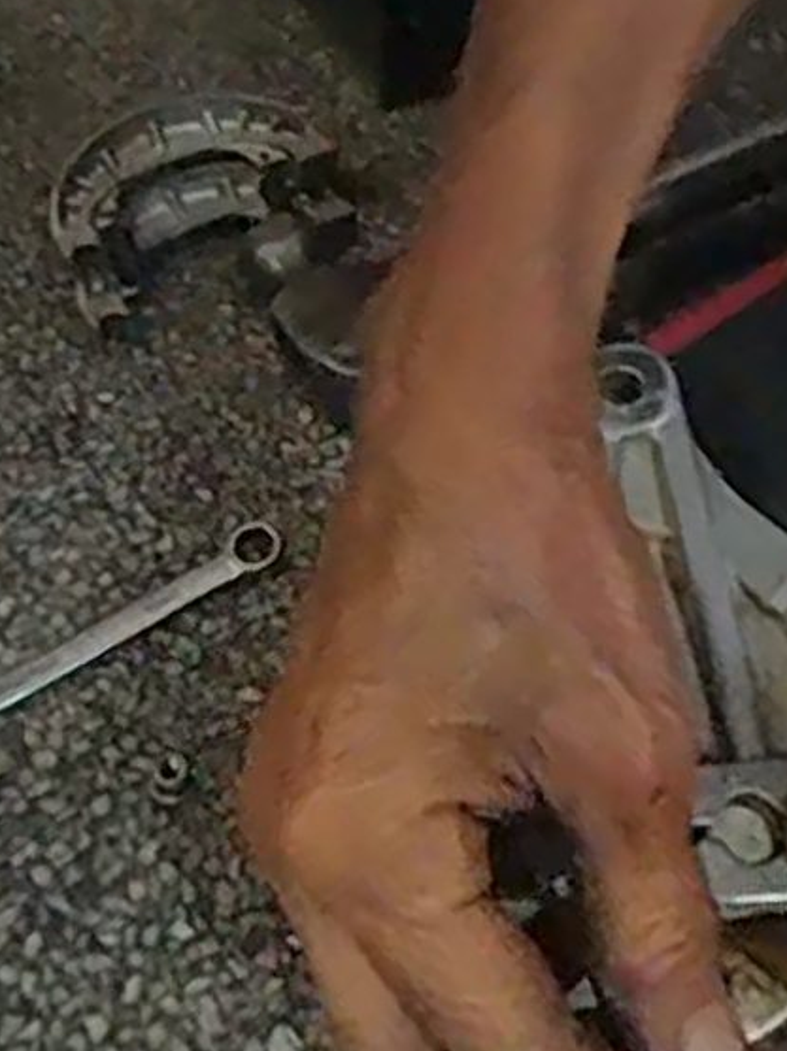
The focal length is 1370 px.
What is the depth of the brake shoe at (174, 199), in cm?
48.1
